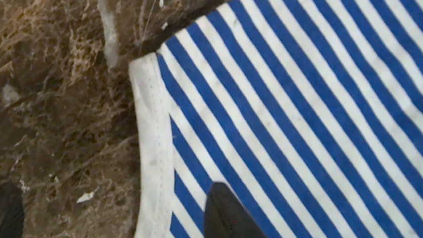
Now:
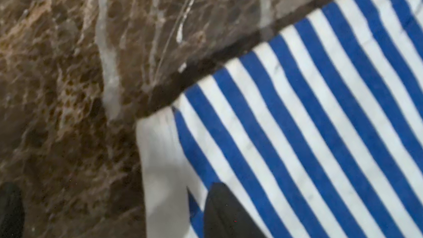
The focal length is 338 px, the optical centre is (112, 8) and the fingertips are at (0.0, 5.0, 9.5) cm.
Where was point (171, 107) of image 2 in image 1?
[155, 53]
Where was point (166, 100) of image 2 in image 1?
[152, 49]
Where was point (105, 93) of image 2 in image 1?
[106, 47]
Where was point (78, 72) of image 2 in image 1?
[85, 31]
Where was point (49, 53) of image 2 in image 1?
[63, 18]
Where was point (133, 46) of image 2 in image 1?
[126, 10]
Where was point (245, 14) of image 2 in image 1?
out of view
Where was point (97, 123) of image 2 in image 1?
[100, 70]
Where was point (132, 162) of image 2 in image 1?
[128, 100]
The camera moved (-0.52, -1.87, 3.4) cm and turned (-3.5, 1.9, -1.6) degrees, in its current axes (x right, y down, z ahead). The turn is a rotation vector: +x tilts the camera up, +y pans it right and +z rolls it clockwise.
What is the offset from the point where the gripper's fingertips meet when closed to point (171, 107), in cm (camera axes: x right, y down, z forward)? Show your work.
In image 1: (155, 53)
Lens distortion: small
With the camera's turn undone = (155, 53) rotated by (3.5, -1.9, 1.6) degrees = (142, 33)
Parallax in y = 33 − 107 = -74 px
Pixels from centre = 33 − 8 = 25 px
Depth = (focal length × move down − pixels from centre × move ahead) / parallax = (338 × (-1.87) − 25 × 3.4) / (-74) = (-632.06 − 85) / (-74) = -717.06 / (-74) = 9.7 cm
Right of the camera = (x − centre x) × depth / focal length = (171 − 112) × 9.7 / 338 = 1.7 cm
Down from the camera = (y − centre y) × depth / focal length = (107 − 8) × 9.7 / 338 = 2.8 cm
Offset = (right, down, depth) − fingertips = (1.7, 2.8, 9.7) − (0.0, 5.0, 9.5) = (1.7, -2.2, 0.2) cm
Between the fingers? no
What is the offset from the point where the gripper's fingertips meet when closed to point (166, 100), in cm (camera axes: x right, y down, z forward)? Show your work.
In image 1: (152, 49)
Lens distortion: small
With the camera's turn undone = (152, 49) rotated by (3.5, -1.9, 1.6) degrees = (140, 29)
Parallax in y = 29 − 100 = -71 px
Pixels from centre = 29 − 8 = 21 px
Depth = (focal length × move down − pixels from centre × move ahead) / parallax = (338 × (-1.87) − 21 × 3.4) / (-71) = (-632.06 − 71.4) / (-71) = -703.46 / (-71) = 9.9 cm
Right of the camera ≈ 1.6 cm
Down from the camera ≈ 2.5 cm
Offset = (right, down, depth) − fingertips = (1.6, 2.5, 9.9) − (0.0, 5.0, 9.5) = (1.6, -2.5, 0.4) cm
Between the fingers? no
